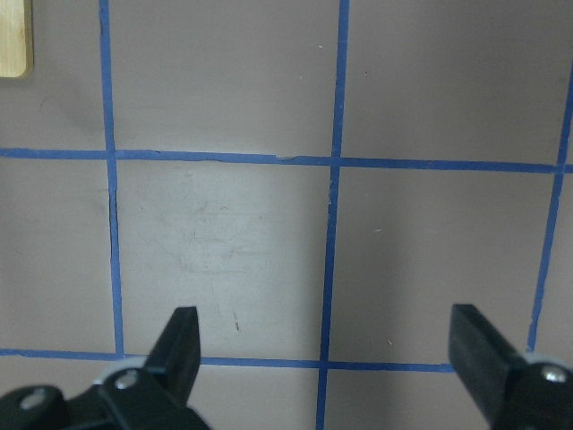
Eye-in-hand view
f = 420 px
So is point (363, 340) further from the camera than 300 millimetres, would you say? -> Yep
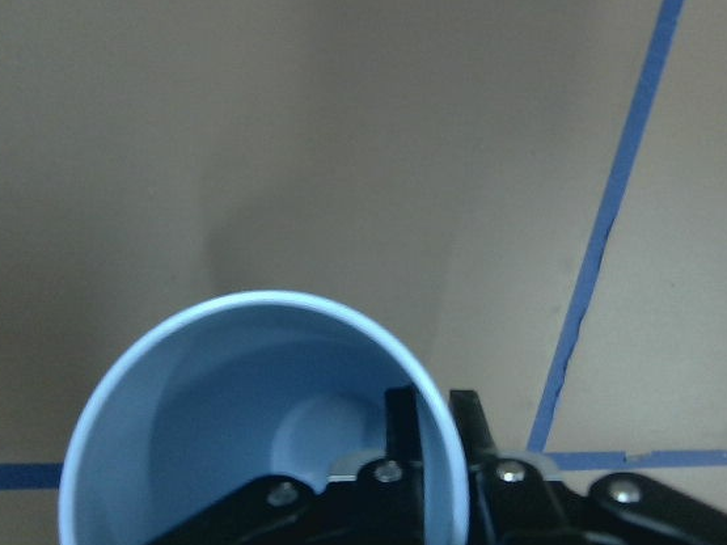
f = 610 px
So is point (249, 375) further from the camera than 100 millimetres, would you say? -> Yep
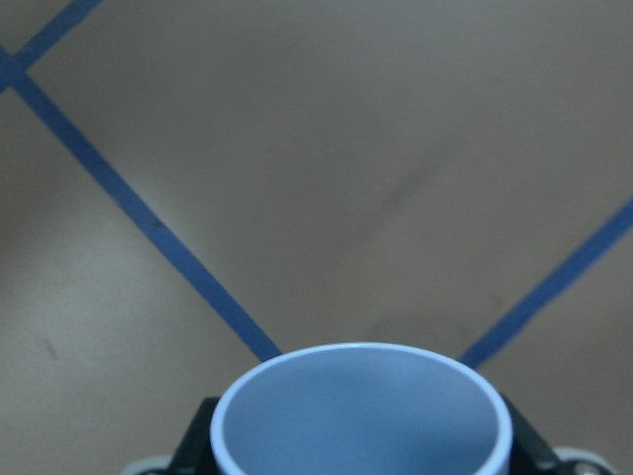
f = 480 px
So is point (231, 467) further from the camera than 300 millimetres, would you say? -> Nope
